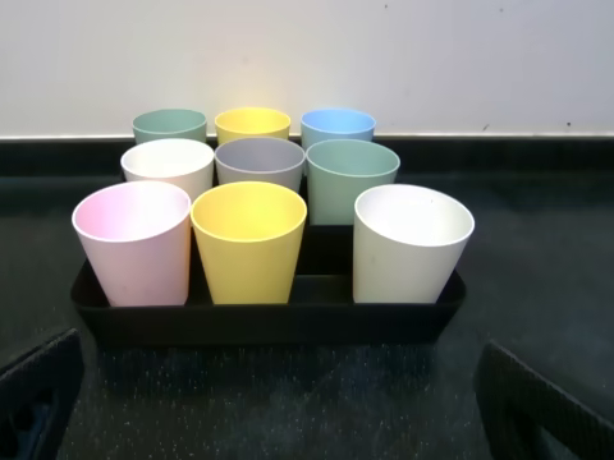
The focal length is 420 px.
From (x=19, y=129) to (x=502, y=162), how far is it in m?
0.571

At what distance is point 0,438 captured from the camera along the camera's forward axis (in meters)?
0.064

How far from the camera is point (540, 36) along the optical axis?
0.470 meters

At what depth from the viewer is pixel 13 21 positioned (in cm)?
38.0

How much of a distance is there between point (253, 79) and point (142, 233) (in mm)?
237

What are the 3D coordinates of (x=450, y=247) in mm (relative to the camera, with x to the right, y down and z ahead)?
(81, 10, 249)

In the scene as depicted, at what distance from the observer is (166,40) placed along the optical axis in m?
0.414

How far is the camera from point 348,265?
1.146ft

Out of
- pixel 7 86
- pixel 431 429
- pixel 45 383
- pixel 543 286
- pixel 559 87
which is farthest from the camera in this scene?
pixel 559 87

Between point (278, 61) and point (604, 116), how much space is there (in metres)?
0.391

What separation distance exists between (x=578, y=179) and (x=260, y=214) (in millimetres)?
442

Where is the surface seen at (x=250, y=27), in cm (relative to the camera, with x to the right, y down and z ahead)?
(-5.9, -20.8, 42.0)

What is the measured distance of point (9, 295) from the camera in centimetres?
30.3

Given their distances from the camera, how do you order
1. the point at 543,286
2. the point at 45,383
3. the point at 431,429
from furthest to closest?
the point at 543,286, the point at 431,429, the point at 45,383

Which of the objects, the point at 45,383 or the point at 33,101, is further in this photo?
the point at 33,101

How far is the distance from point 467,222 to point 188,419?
204mm

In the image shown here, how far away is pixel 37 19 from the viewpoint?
1.256ft

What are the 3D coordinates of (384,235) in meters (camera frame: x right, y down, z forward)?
(0.045, 0.003, 0.252)

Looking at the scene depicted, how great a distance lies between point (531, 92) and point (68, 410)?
21.69 inches

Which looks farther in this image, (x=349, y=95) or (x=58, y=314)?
(x=349, y=95)

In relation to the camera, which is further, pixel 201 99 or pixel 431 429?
pixel 201 99

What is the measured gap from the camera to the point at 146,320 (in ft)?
0.835

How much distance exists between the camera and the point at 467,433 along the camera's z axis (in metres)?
0.245
